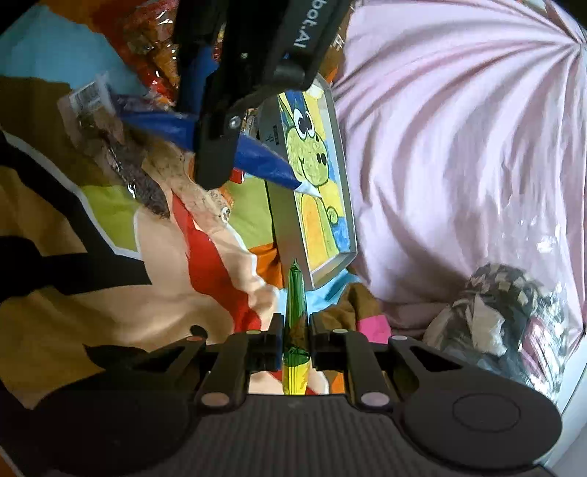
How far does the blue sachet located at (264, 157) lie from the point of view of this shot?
Approx. 14.4 cm
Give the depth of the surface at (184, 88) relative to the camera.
Approx. 10.2 cm
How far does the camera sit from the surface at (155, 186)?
Approx. 16.6 cm
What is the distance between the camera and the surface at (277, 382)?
Approx. 23.7 cm
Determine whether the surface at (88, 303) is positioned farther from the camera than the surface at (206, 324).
No
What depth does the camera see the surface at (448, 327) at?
Approx. 48.1 cm
